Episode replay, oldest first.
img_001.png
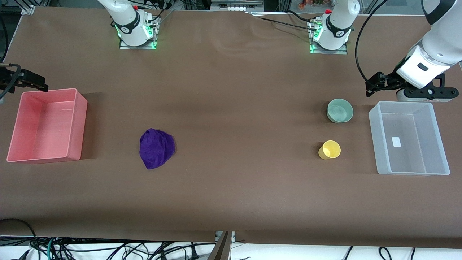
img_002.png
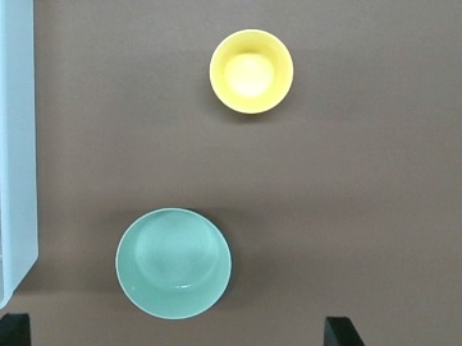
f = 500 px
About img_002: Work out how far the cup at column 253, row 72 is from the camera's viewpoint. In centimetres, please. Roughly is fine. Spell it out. Fifty-two centimetres.
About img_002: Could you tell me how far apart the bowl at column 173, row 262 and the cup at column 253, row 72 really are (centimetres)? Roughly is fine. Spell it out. Twenty-three centimetres.
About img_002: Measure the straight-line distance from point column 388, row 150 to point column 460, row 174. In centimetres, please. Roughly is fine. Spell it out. Eight centimetres.
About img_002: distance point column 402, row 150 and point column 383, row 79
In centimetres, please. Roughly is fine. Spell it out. Eight centimetres.
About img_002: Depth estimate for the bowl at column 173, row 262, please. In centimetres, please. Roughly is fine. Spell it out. Fifty-seven centimetres.
